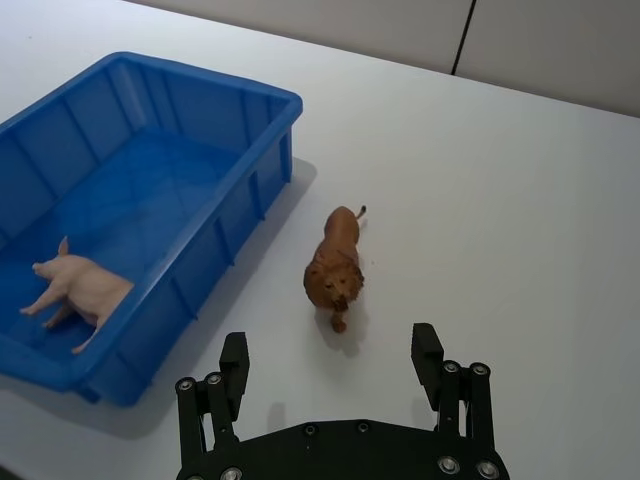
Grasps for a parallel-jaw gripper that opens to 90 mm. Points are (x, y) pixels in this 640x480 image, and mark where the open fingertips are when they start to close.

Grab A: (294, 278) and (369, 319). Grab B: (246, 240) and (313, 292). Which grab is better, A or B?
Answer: A

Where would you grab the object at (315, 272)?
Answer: [[295, 275], [370, 321]]

